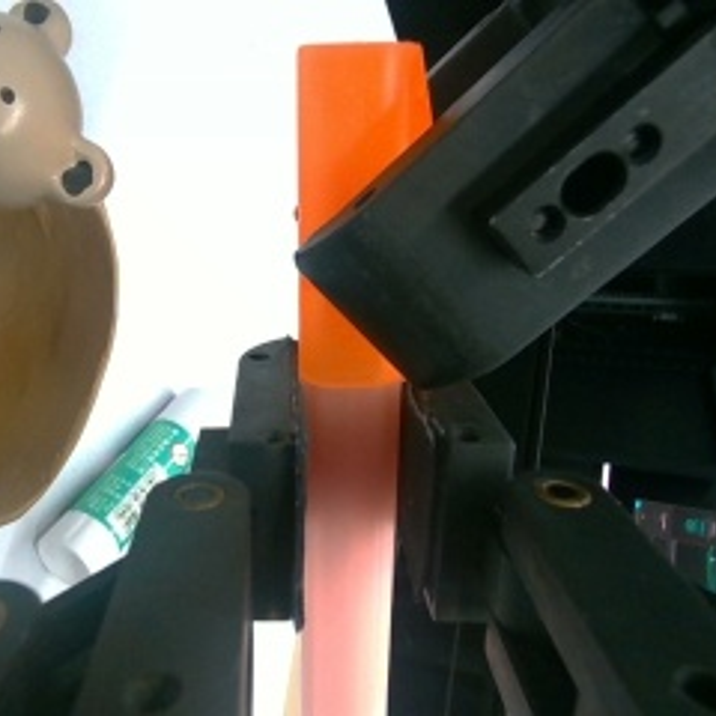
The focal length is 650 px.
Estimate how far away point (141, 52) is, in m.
0.26
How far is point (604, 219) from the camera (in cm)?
6.0
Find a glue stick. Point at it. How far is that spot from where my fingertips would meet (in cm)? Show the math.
Where the fingertips would meet: at (333, 394), depth ≈ 11.2 cm
Glue stick: at (85, 544), depth ≈ 22.1 cm
Forward = object depth - fingertip depth = 22.1 - 11.2 = 10.9 cm
Right of the fingertips ≈ -7.6 cm
Down from the fingertips ≈ 5.7 cm
Distance = sqrt(forward^2 + right^2 + down^2) = sqrt(10.9^2 + (-7.6)^2 + 5.7^2) = 14.5 cm
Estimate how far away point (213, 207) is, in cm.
31.3
